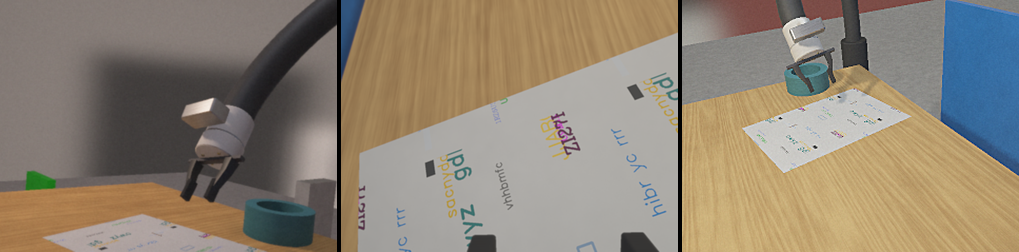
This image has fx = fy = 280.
What distance is pixel (492, 28) from the camera at? Use centimeters. No need to be exact. Answer in a sentence.

The estimated depth of pixel (492, 28) from the camera is 26 cm.

How far from the camera would you say pixel (514, 66) is? Use centimeters. No need to be exact. Answer in a sentence.

Pixel (514, 66) is at a depth of 23 cm.

I'd like the distance from the camera to pixel (573, 152). Use centimeters. No need to be exact. Answer in a sentence.

Looking through the camera, pixel (573, 152) is about 19 cm away.

How far does pixel (631, 167) lie from the point of view of this shot? Use centimeters. No need to be exact. Answer in a sentence.

The distance from the camera to pixel (631, 167) is 17 cm.

Range to pixel (627, 191)? Use centimeters. No need to be exact. Answer in a sentence.

By my estimate, pixel (627, 191) is 16 cm from the camera.

depth from camera for pixel (462, 112)
Use centimeters. No need to be exact. Answer in a sentence.

By my estimate, pixel (462, 112) is 23 cm from the camera.

Estimate depth: pixel (438, 142). Use centimeters. No need to be exact. Answer in a sentence.

The camera depth at pixel (438, 142) is 22 cm.

Determine the distance from pixel (438, 142) to pixel (573, 152). Use centimeters. No need to be exact. Answer in a sentence.

The Euclidean distance from pixel (438, 142) to pixel (573, 152) measures 10 cm.

